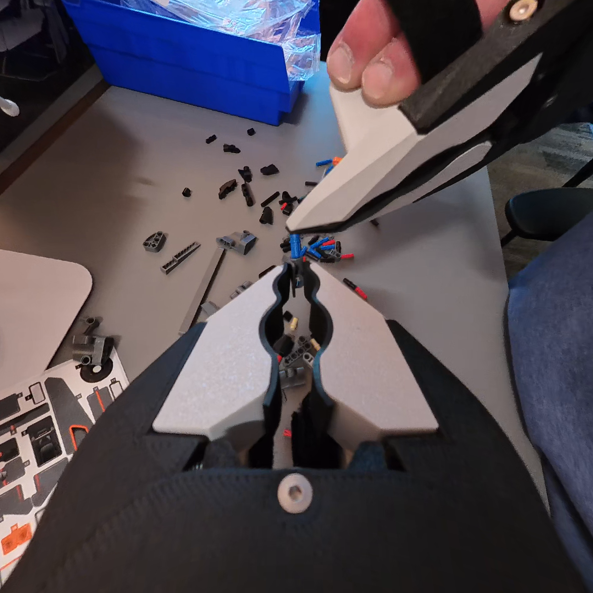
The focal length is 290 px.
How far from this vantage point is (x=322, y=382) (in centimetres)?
7.4

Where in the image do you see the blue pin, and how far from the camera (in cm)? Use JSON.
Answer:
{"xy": [294, 244], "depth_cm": 14.3}

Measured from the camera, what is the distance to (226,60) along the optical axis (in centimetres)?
35.5

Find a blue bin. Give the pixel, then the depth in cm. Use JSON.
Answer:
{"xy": [185, 54], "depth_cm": 36.2}

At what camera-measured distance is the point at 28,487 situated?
0.200m

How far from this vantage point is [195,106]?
0.426m

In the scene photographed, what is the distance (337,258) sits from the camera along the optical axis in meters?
0.317

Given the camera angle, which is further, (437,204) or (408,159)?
(437,204)

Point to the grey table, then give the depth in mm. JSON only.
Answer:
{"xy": [104, 183], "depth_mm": 338}

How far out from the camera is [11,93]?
341 millimetres

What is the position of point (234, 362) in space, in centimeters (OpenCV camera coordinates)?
(-1.7, 1.8, 7.9)

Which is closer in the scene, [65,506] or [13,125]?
[65,506]

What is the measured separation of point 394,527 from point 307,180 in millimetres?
384

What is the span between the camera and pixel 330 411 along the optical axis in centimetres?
6.9

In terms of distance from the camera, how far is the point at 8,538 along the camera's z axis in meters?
0.187

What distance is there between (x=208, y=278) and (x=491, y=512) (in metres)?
0.272

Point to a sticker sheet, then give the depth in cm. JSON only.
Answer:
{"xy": [12, 452], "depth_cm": 20.7}

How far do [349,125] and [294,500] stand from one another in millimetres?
130

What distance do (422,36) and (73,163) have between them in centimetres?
40.8

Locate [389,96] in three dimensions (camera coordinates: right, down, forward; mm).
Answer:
(36, -77, 110)

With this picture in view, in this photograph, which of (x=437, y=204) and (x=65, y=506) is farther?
(x=437, y=204)
